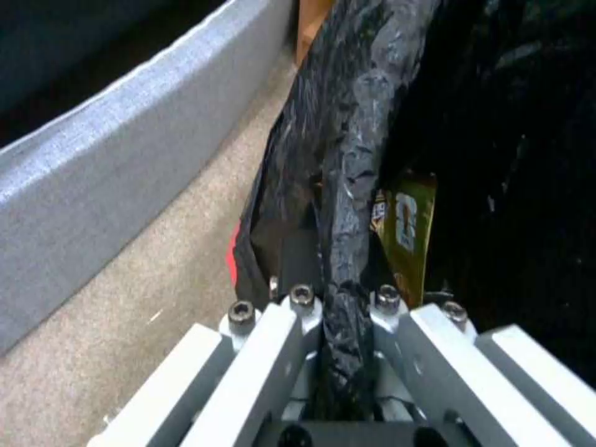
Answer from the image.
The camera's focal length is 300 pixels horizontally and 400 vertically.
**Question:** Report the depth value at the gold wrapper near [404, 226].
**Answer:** 8.2 inches

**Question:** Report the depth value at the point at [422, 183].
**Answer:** 7.7 inches

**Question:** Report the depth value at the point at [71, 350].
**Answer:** 16.2 inches

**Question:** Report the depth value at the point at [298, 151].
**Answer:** 4.8 inches

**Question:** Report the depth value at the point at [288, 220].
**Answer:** 5.1 inches

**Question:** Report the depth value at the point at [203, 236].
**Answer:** 20.2 inches

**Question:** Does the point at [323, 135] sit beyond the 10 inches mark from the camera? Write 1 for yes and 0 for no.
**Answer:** 0

